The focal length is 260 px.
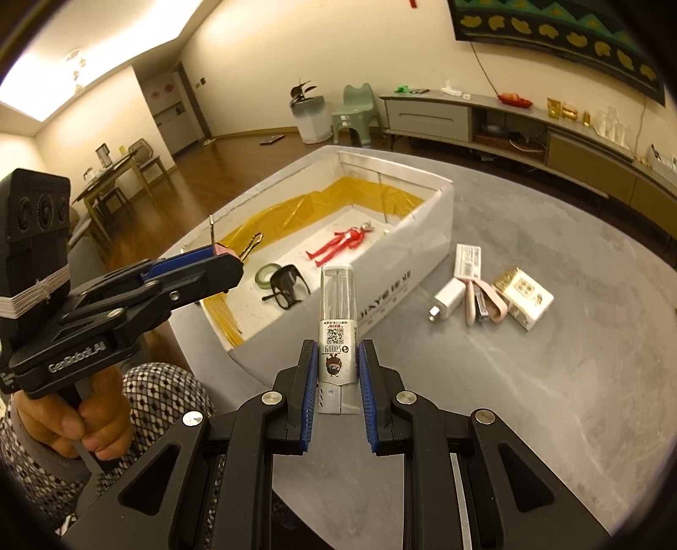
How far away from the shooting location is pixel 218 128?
3.98 meters

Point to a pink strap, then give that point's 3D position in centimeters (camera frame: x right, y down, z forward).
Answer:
(499, 303), at (19.3, 2.9, 26.2)

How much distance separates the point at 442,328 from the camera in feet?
0.95

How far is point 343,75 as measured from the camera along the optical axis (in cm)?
178.2

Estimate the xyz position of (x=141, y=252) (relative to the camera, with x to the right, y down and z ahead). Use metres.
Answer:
(-1.668, -0.230, 1.798)

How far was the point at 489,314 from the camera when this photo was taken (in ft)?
0.90

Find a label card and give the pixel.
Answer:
(467,260)

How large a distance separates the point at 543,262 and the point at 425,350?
0.801 ft

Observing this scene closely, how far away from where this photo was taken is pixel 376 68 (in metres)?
1.55

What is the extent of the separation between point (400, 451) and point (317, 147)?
8.156 feet

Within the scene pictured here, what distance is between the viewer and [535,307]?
0.24 m

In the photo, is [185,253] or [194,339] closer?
[185,253]

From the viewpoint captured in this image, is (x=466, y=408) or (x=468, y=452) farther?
(x=466, y=408)

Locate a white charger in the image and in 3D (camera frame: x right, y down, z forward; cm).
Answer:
(446, 296), at (12.9, 2.0, 28.5)

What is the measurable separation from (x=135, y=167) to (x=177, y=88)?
3057mm

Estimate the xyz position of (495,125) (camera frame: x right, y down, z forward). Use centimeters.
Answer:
(103.8, -99.5, 123.2)

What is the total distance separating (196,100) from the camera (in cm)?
375.1

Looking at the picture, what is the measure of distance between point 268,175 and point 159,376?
205.0 centimetres

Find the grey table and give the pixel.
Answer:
(550,380)

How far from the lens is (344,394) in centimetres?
11.4

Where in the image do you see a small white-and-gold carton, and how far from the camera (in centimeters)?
(525,298), 25.4 centimeters

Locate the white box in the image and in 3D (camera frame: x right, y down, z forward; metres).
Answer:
(405, 270), at (0.082, -0.009, 0.296)

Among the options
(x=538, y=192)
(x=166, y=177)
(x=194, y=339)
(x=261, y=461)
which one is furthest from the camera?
(x=166, y=177)
